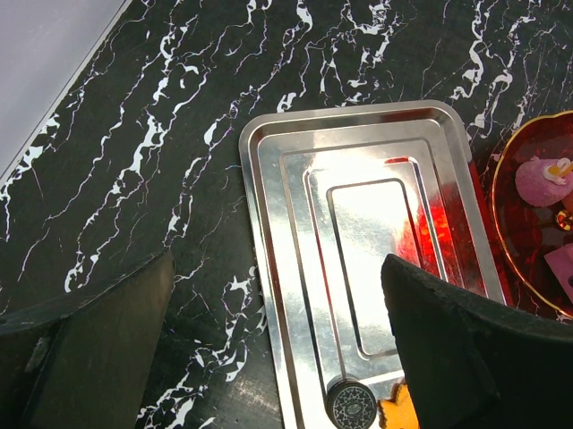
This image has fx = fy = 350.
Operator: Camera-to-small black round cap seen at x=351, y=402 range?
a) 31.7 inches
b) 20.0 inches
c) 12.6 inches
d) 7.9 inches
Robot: c) 12.6 inches
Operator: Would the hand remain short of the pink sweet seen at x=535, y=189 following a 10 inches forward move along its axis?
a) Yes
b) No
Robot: b) No
